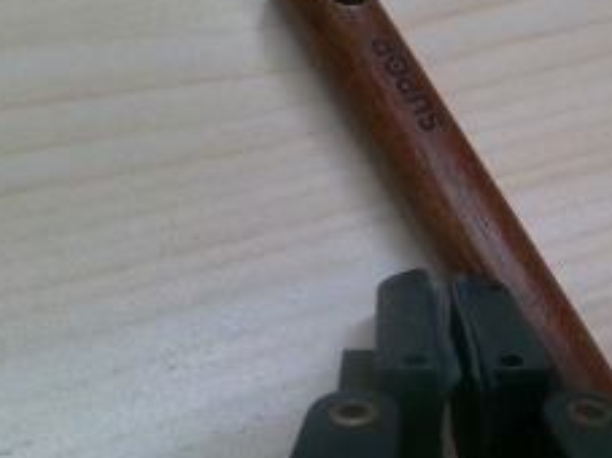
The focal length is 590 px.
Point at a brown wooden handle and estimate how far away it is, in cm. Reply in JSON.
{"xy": [448, 192], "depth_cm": 9.2}
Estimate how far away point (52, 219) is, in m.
0.109
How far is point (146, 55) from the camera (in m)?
0.123
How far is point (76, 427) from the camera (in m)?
0.099
